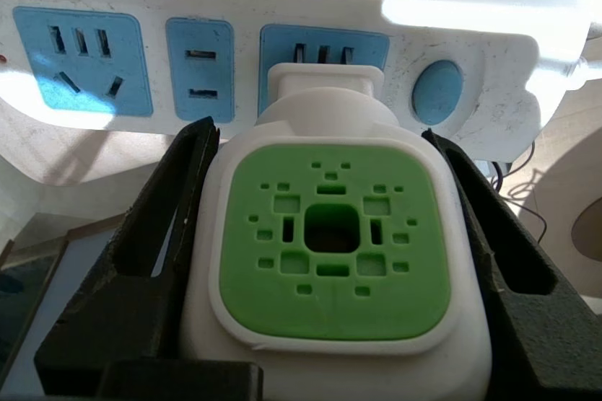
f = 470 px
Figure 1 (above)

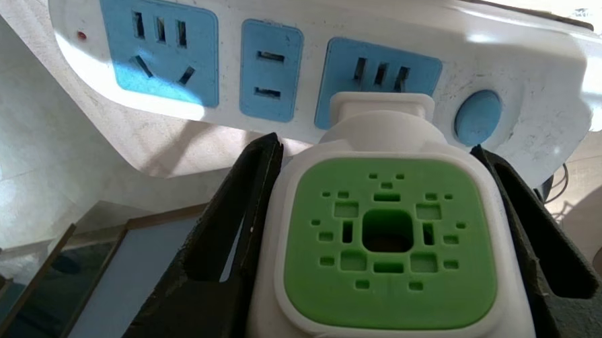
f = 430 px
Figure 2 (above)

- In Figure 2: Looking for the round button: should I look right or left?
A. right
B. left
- A
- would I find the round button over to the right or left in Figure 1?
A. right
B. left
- A
